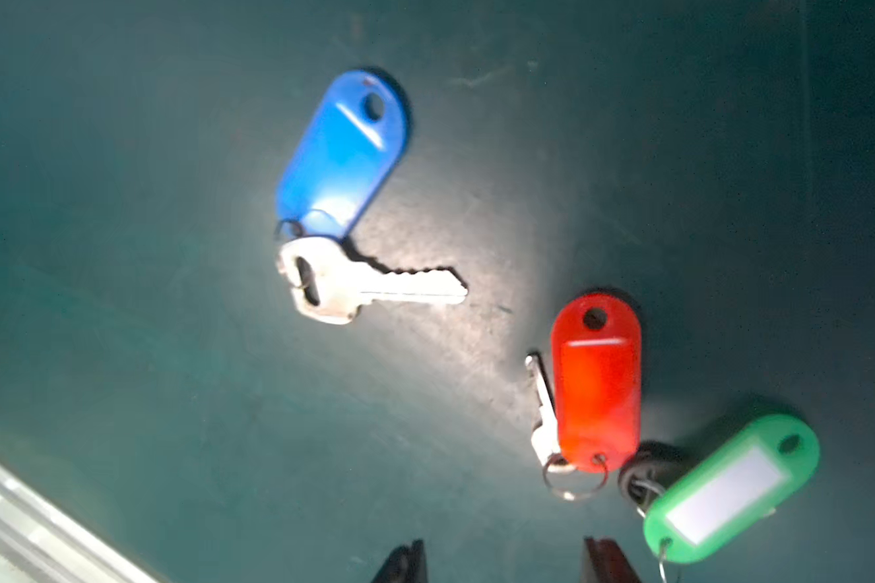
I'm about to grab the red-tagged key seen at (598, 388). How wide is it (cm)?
2.3 cm

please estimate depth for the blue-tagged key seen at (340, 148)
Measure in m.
0.112 m

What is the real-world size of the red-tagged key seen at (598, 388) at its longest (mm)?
49 mm

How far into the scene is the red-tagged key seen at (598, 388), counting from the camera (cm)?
11.5 cm

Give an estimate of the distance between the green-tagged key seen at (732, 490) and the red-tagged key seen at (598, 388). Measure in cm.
4.2 cm

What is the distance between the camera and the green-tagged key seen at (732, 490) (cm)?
11.4 cm

